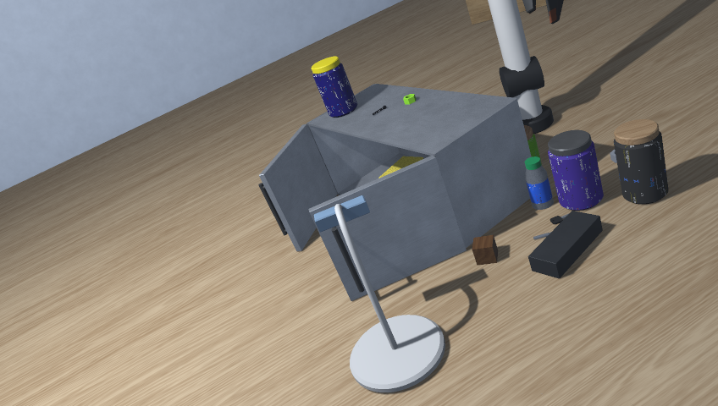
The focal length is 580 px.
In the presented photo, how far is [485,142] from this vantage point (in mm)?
1132

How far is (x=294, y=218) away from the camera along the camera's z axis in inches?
54.10

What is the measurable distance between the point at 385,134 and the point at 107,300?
0.874m

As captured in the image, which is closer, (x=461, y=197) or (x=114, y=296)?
(x=461, y=197)

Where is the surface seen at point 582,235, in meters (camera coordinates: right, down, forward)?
(0.393, 0.057, 1.024)

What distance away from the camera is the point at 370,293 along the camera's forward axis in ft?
3.017

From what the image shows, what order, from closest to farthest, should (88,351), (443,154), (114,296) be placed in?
(443,154)
(88,351)
(114,296)

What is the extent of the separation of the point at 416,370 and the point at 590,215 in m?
0.435

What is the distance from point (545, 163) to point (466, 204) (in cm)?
30.5

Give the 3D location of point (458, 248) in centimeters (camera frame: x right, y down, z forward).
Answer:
(19.6, 8.9, 115.0)

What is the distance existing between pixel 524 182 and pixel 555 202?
0.074 m

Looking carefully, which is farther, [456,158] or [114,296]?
[114,296]

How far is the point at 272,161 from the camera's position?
4.380 ft

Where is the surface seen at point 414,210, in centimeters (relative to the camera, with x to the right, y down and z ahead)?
(10.4, 1.4, 109.5)

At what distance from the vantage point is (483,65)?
80.52 inches

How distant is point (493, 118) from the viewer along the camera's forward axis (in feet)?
3.703

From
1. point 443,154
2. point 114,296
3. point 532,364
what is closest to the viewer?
point 532,364

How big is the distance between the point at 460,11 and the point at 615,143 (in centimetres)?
192.7

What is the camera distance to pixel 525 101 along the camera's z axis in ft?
4.779

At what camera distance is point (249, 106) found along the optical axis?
2.700 metres

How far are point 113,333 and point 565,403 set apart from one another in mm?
1040

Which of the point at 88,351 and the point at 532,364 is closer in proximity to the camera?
the point at 532,364

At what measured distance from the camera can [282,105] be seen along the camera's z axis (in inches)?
99.08
